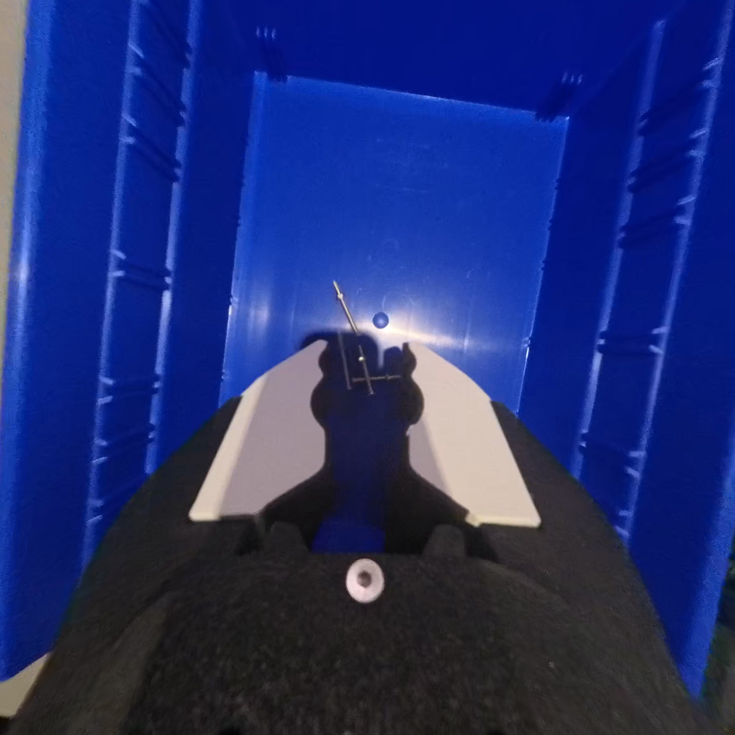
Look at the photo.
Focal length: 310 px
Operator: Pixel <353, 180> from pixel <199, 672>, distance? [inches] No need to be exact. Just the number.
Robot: 8
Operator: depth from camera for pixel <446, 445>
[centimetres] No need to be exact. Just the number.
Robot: 8
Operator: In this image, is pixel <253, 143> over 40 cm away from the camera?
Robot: no
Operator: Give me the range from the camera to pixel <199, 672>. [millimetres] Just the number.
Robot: 40
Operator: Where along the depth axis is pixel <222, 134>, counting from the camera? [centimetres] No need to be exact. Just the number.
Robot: 16
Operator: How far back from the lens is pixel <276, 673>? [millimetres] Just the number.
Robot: 40
